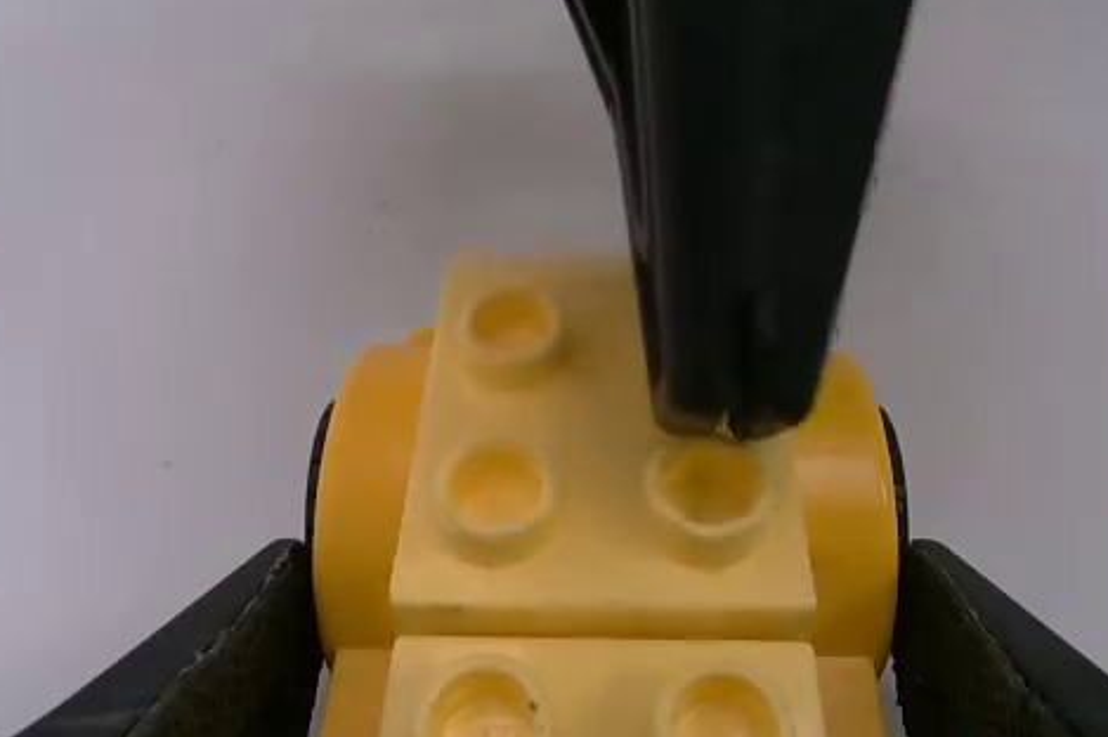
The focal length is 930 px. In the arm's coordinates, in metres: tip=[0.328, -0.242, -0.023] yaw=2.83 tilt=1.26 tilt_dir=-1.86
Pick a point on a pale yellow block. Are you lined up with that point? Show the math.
Pale yellow block: pixel (502, 726)
Going straight down, the gripper lands at: (596, 596)
Offset right in the image: about -0.006 m
Offset up in the image: about -0.022 m
Image right, in the arm's axes = (cos(yaw), sin(yaw)) = (cos(2.83), sin(2.83)) = (-0.952, 0.307)
Image up, in the arm's axes = (-sin(yaw), cos(yaw)) = (-0.307, -0.952)
Move = offset right * image right + offset up * image up = -0.006 * (-0.952, 0.307) + (-0.022) * (-0.307, -0.952) = (0.012, 0.019) m
Goal = tip + move = (0.328, -0.242) + (0.012, 0.019) = (0.340, -0.223) m
Length of the move = sqrt(0.012^2 + 0.019^2) = 0.022 m
Lined up (within 0.02 m)? 0.022 >= 0.02, so no
